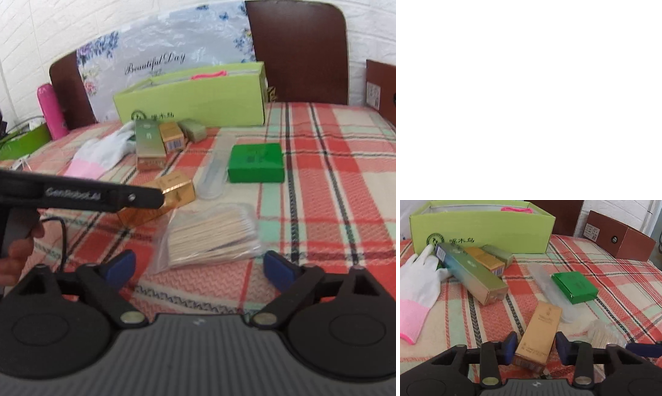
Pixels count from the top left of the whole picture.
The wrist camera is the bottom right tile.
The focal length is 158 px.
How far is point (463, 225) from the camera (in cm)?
22.9
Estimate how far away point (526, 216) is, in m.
0.262
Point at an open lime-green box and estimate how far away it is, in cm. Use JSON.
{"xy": [496, 226], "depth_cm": 25.6}
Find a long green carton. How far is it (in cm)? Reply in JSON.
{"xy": [475, 274], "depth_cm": 18.7}
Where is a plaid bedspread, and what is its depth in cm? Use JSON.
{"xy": [634, 291], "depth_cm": 32.6}
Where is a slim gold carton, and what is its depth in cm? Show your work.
Position in the image: (541, 334)
Endpoints: (525, 331), (553, 342)
Size in pixels = √((553 − 525)² + (342 − 331)²) = 30 px
Physical size ≈ 2.8 cm
Distance from the camera = focal length × physical size ÷ size in pixels = 158 × 2.8 ÷ 30 = 14.7 cm
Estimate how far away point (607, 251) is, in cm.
46.4
